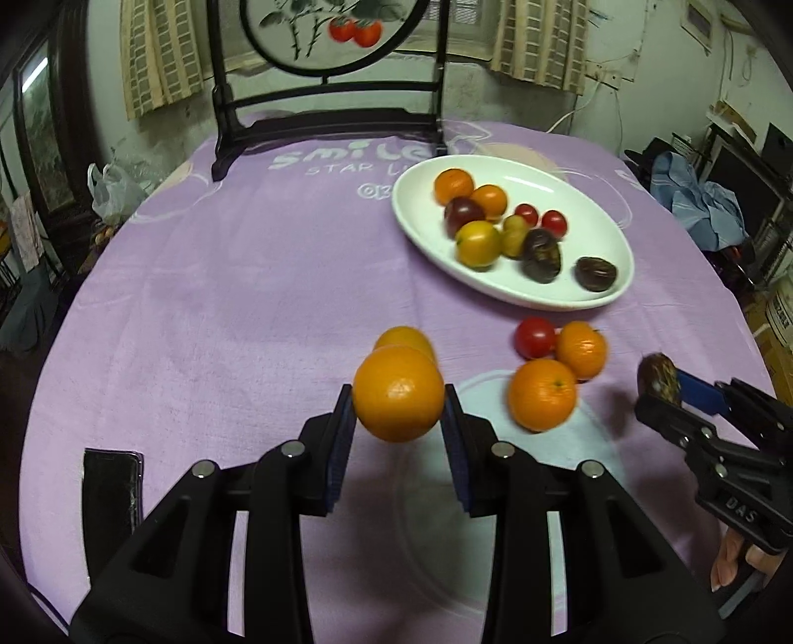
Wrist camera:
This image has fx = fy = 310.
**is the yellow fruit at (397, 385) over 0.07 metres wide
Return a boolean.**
False

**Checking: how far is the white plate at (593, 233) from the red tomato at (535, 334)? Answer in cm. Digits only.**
19.8

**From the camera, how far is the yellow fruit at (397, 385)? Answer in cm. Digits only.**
9.8

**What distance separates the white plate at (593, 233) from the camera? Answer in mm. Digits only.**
288

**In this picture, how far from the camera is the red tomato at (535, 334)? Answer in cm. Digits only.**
18.8

